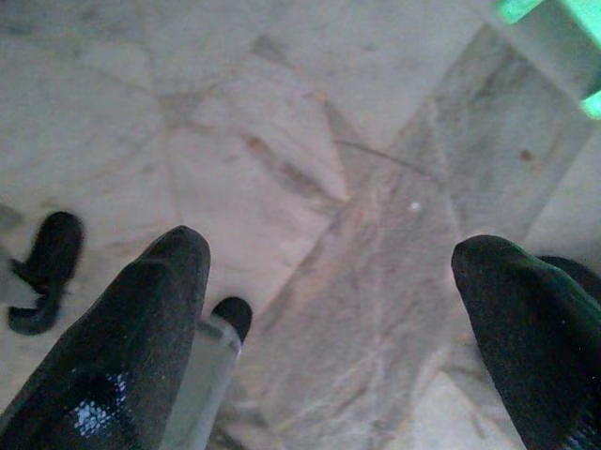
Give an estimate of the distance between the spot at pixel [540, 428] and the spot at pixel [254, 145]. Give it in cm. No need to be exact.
65

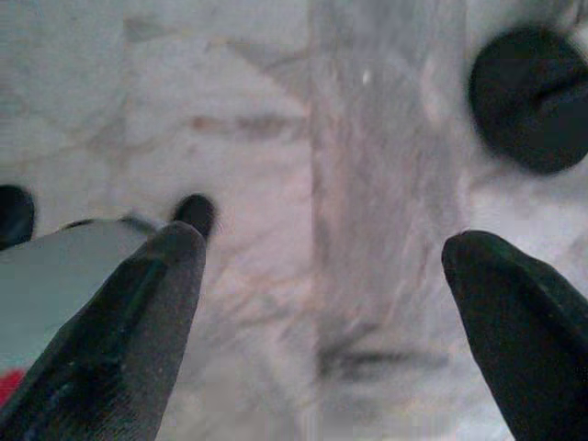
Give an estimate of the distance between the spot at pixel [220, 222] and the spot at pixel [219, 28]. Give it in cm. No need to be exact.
34

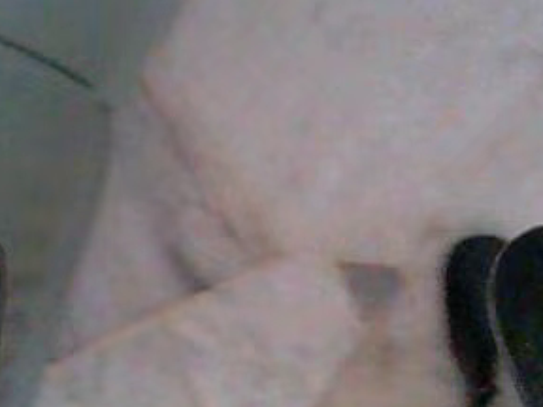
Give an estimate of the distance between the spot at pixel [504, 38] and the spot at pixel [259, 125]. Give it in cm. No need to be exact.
22

